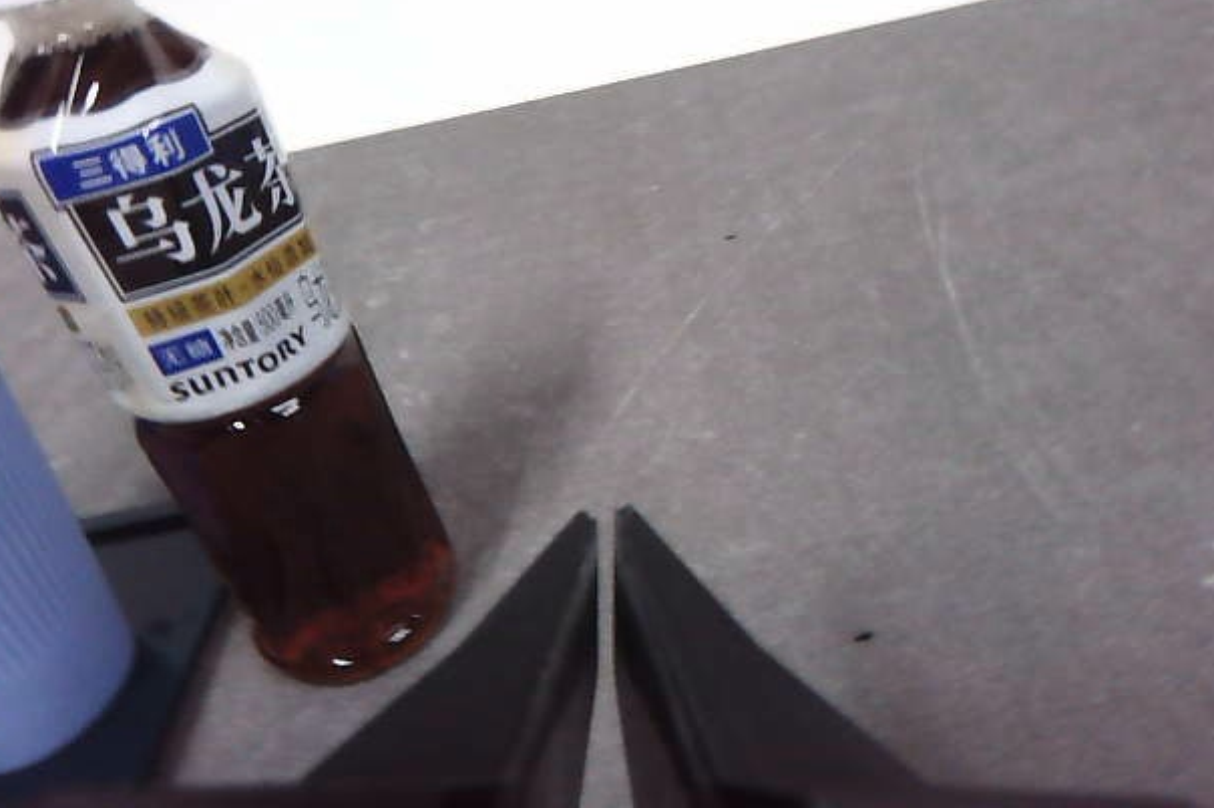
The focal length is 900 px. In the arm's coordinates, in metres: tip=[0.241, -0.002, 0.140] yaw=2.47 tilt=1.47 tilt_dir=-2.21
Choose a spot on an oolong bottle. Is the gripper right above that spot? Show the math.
Oolong bottle: at (224, 306)
Going straight down, the gripper lands: below the picture
Gap right in the picture ≈ -0.085 m
Gap up in the picture ≈ 0.087 m
Picture right, in the arm's axes = (cos(yaw), sin(yaw)) = (cos(2.47), sin(2.47)) = (-0.783, 0.622)
Picture up, in the arm's axes = (-sin(yaw), cos(yaw)) = (-0.622, -0.783)
Move = gap right × picture right + gap up × picture up = -0.085 × (-0.783, 0.622) + 0.087 × (-0.622, -0.783) = (0.012, -0.121) m
New position = tip + move = (0.241, -0.002) + (0.012, -0.121) = (0.253, -0.123) m
Distance to move = √(0.012² + (-0.121)²) = 0.122 m
Lined up (within 0.02 m)? 0.122 ≥ 0.02, so no
